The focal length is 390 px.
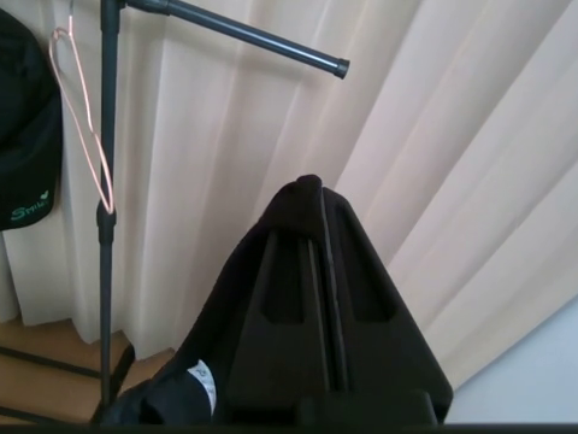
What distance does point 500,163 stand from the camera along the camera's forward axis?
28.85 inches

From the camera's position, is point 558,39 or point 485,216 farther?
point 485,216

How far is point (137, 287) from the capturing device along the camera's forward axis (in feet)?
3.62

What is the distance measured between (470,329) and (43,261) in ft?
4.00

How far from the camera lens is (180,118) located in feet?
2.59

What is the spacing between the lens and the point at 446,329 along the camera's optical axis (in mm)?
1068

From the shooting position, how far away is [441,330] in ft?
3.52

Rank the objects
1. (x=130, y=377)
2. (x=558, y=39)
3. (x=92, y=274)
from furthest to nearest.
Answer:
(x=130, y=377), (x=92, y=274), (x=558, y=39)

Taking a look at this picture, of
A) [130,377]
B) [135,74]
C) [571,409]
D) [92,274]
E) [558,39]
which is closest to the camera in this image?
[558,39]

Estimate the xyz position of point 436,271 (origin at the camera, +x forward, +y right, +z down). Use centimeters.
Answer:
(94.5, 35.2, 13.1)

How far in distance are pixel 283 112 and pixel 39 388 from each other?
1.17 metres

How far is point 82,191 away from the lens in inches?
36.23

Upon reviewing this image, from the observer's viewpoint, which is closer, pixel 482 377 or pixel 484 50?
pixel 484 50

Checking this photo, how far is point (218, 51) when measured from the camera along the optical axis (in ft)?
2.38

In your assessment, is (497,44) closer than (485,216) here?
Yes

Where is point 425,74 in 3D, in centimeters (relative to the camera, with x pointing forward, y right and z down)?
(65.7, 22.8, -23.8)

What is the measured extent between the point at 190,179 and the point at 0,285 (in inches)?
29.36

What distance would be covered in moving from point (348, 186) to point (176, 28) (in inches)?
17.18

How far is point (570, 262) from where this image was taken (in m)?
0.88

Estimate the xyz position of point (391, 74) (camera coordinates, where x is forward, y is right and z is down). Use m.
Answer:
(0.657, 0.171, -0.238)

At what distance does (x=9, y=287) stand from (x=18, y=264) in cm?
14.8

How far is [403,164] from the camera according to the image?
2.558 ft

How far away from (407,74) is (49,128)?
69.1 cm
